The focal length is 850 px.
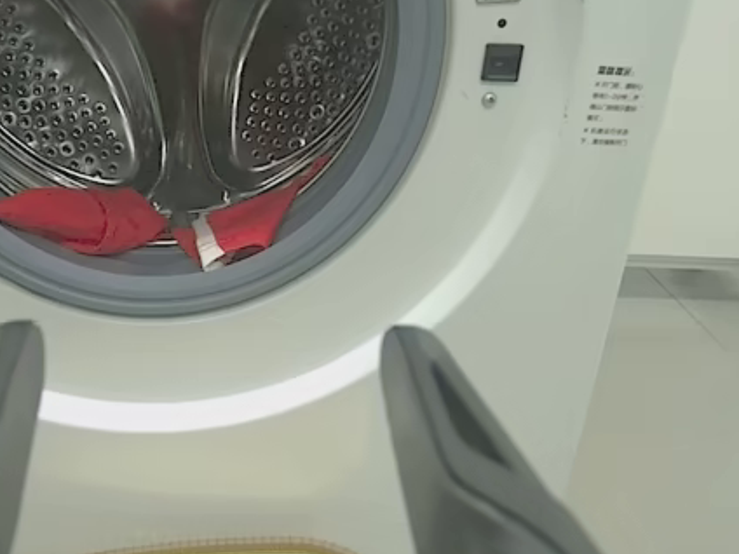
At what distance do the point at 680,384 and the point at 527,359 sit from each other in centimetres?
66.4

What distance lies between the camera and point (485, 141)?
0.52m

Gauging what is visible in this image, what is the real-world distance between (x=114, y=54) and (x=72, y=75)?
0.153 feet

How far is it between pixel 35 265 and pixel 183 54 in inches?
14.39

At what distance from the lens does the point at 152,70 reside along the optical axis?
0.81 meters

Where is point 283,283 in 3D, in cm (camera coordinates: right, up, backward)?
(-5.5, -0.6, -53.5)

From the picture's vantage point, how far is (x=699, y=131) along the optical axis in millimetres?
1238

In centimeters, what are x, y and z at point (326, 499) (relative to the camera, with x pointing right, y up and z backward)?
(-3.2, -15.9, -60.5)

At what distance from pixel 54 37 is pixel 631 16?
1.657 ft

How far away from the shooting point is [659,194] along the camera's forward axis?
4.163 feet

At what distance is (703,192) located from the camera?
1291mm

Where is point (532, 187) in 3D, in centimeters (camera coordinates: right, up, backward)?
(9.3, 5.2, -52.5)

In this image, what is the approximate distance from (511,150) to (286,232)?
0.468ft

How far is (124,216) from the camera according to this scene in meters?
0.57

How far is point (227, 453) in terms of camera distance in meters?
0.57

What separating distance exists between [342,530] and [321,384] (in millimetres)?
127

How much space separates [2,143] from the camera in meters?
0.53

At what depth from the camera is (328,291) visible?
0.55 meters
